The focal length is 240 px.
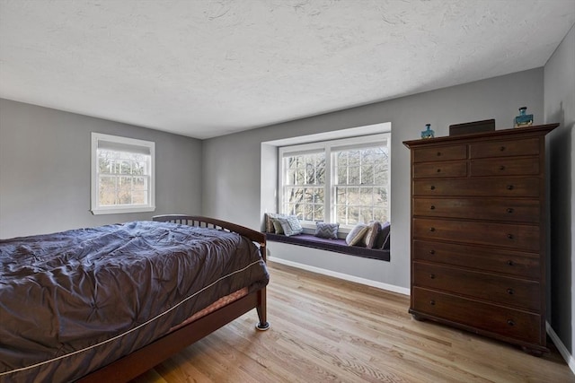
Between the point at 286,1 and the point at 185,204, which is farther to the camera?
the point at 185,204

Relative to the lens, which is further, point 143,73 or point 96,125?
point 96,125

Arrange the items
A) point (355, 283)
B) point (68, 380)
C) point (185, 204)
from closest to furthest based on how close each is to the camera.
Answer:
point (68, 380), point (355, 283), point (185, 204)

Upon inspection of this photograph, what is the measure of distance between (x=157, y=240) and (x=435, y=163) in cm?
261

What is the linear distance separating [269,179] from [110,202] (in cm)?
268

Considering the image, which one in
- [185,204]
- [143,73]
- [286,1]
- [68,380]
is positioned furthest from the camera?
[185,204]

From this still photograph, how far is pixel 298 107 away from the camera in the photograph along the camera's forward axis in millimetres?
3352

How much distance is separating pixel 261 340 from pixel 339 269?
67.5 inches

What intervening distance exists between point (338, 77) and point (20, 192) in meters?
4.24

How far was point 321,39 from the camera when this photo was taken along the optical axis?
1848 millimetres

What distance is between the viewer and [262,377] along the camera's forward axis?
5.36ft

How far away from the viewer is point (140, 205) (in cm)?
440

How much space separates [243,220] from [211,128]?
182 centimetres

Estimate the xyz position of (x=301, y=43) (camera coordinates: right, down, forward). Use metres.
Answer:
(0.11, -1.16, 1.91)

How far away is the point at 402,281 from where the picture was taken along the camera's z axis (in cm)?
295

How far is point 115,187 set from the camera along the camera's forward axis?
412 centimetres

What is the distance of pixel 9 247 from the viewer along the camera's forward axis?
1.88 m

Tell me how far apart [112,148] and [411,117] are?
178 inches

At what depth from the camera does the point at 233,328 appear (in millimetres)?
2207

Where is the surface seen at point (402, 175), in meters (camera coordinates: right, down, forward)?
(1.40, -0.20, 2.98)

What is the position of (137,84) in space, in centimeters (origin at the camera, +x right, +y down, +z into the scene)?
(-163, -116, 264)

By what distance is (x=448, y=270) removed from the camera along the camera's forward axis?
2186 mm

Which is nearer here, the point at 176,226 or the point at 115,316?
the point at 115,316
